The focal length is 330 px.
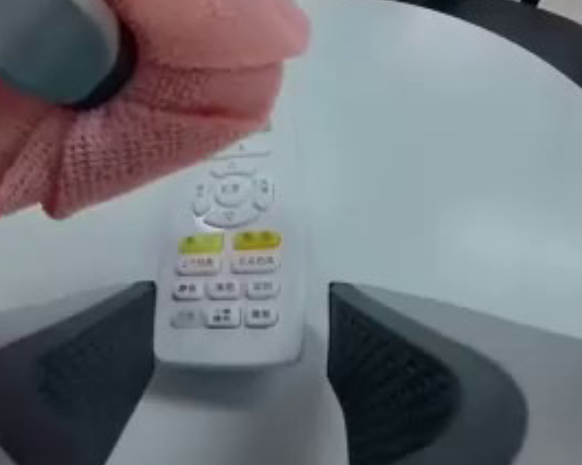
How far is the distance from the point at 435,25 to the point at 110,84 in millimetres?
261

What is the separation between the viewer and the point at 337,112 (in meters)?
0.184

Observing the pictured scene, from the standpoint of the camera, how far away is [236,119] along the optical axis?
0.090 m

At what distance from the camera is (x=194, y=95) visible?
8.0cm

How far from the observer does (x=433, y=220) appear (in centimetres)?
14.6

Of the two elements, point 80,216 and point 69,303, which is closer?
point 69,303

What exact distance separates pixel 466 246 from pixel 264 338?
0.333 ft

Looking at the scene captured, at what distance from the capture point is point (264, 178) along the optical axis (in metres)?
0.126

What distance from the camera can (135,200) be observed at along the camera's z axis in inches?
6.28

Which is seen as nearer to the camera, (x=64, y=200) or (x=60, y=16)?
(x=60, y=16)

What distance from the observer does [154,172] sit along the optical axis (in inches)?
3.56

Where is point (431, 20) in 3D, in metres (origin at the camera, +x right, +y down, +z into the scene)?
(0.123, -0.166, 0.229)

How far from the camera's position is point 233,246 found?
11.4 cm

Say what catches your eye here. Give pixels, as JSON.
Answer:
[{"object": "remote control", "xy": [229, 262]}]

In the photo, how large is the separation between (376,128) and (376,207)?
52 millimetres

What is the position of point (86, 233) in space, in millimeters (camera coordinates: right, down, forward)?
(-101, 5, 151)

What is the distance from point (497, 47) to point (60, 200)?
0.942 ft

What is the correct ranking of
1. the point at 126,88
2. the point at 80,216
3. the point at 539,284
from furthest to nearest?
the point at 80,216 → the point at 539,284 → the point at 126,88
